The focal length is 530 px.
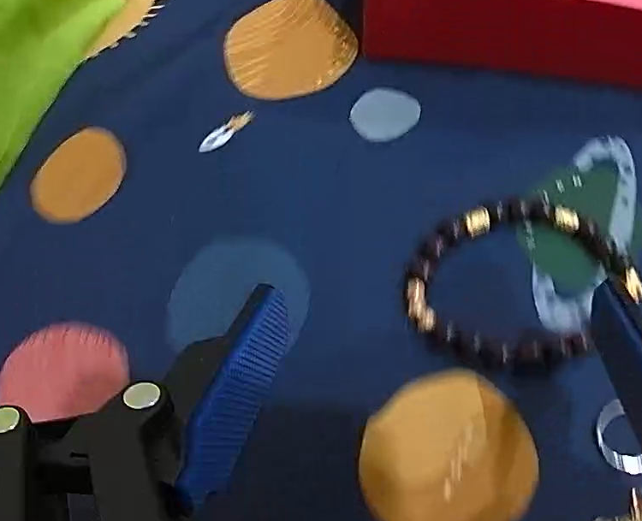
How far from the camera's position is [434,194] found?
0.536ft

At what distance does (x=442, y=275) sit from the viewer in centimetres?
15.1

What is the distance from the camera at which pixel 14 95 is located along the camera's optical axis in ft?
0.57

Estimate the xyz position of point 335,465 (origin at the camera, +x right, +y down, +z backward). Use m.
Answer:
(0.002, 0.053, -0.130)

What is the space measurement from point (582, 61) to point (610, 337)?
0.397ft

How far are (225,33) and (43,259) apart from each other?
115 mm

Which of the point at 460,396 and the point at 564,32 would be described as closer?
the point at 460,396

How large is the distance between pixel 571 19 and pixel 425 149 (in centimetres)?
6.9

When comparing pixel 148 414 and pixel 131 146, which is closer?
pixel 148 414

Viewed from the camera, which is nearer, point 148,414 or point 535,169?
point 148,414

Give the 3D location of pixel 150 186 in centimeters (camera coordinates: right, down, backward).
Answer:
(-5.7, -2.2, -16.8)

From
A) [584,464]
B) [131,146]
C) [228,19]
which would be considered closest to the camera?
[584,464]

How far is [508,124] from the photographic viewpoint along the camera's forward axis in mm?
174

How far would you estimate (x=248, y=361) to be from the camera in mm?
105

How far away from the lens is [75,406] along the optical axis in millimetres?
137

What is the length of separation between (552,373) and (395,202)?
7.1cm

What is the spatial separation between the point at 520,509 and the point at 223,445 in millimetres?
81

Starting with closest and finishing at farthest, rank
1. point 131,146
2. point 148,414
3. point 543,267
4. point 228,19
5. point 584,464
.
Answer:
point 148,414 < point 584,464 < point 543,267 < point 131,146 < point 228,19

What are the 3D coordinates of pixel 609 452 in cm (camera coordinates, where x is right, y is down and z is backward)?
(7.5, 5.8, -12.5)

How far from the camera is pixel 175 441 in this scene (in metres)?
0.08

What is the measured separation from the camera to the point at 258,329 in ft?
0.36

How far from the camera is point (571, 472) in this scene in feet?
0.41

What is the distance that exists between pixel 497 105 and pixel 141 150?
130mm
